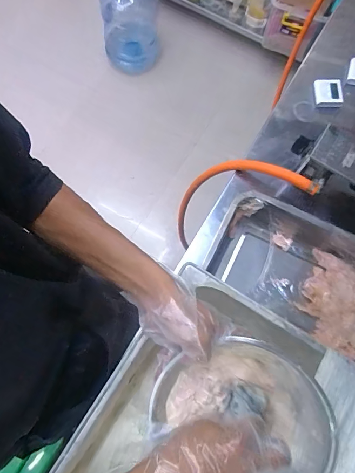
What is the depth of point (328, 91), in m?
0.695
